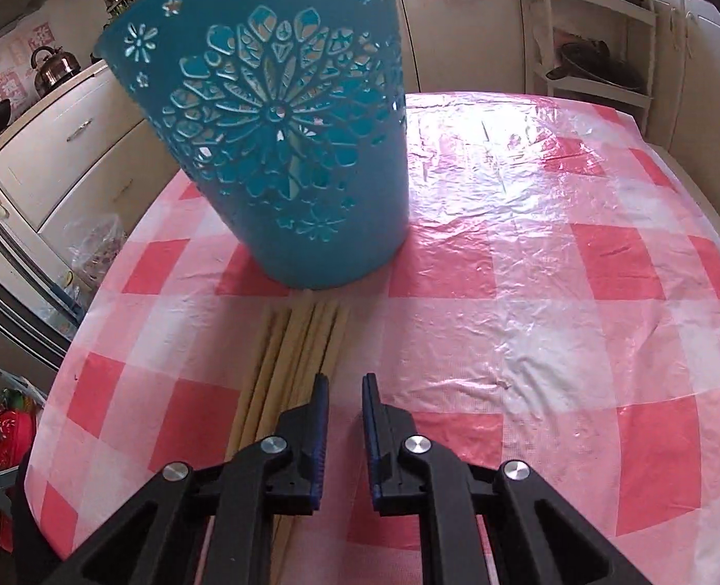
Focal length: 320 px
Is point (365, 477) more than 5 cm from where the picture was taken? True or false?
true
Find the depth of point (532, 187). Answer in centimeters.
about 18.7 cm
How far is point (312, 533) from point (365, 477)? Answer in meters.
about 0.032 m
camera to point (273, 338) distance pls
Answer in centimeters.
about 15.7 cm
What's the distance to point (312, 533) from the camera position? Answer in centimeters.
about 9.7 cm
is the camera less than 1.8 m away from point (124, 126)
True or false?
true
